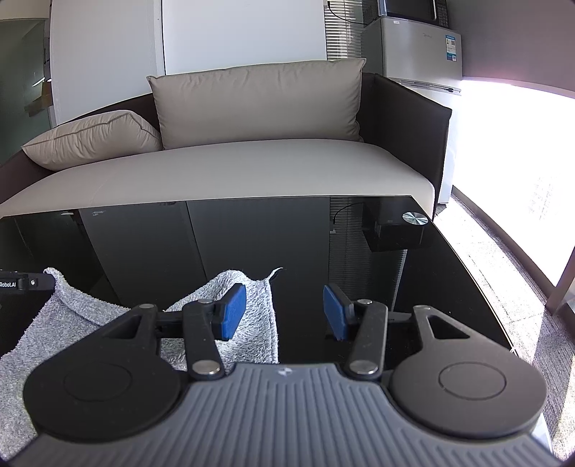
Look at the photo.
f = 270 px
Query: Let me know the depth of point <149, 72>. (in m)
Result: 1.211 meters.
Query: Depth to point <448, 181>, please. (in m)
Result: 1.325 meters.
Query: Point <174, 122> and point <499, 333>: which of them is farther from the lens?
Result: Point <174, 122>.
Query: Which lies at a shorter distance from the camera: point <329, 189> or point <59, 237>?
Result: Point <59, 237>.
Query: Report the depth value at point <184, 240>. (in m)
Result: 0.331 meters.
